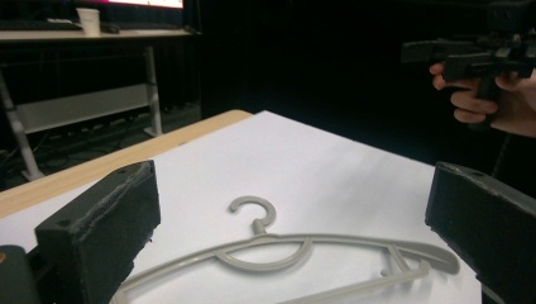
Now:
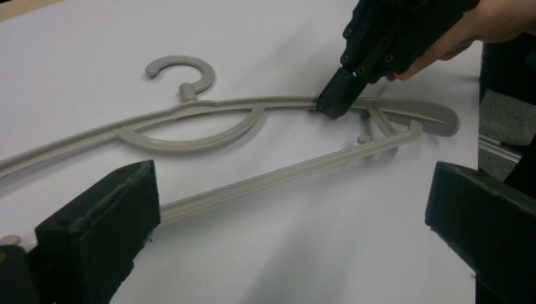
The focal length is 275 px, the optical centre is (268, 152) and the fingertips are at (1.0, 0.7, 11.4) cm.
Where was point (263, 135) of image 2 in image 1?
[311, 263]
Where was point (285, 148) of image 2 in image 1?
[328, 275]
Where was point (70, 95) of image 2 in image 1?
[180, 222]
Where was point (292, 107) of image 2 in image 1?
[332, 242]
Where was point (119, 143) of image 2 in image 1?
[214, 260]
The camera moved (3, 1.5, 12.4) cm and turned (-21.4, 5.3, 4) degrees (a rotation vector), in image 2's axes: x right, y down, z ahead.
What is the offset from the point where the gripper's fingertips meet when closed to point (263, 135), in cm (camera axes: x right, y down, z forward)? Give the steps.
Same point in image 1: (311, 263)
Lens distortion: small, but the point shifts too little to triangulate reliably
Estimated depth ~ 23.6 cm
Right of the camera = (x - centre x) * depth / focal length = (263 - 268) * 23.6 / 275 = -0.4 cm
Down from the camera = (y - centre y) * depth / focal length = (135 - 152) * 23.6 / 275 = -1.5 cm
From the fingertips = (right, down, depth) - fingertips = (-0.4, -1.5, 23.6) - (1.0, 0.7, 11.4) = (-1.4, -2.2, 12.2) cm
Would closing now pinch that exact spot? no
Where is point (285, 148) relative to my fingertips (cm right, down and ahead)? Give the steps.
Same point in image 1: (328, 275)
Lens distortion: small
With the camera's turn undone = (328, 275) rotated by (21.4, -5.3, -4) degrees = (302, 161)
Shift in x = 302 - 285 = 17 px
Pixels from centre = 302 - 268 = 34 px
Depth = (focal length * move right - pixels from centre * move ahead) / shift = (275 * 3 - 34 * 12.4) / 17 = (825 - 421.6) / 17 = 403.4 / 17 = 23.7 cm
Right of the camera = (x - centre x) * depth / focal length = (285 - 268) * 23.7 / 275 = 1.5 cm
Down from the camera = (y - centre y) * depth / focal length = (148 - 152) * 23.7 / 275 = -0.3 cm
From the fingertips = (right, down, depth) - fingertips = (1.5, -0.3, 23.7) - (1.0, 0.7, 11.4) = (0.5, -1.0, 12.3) cm
Would closing now pinch that exact spot? no
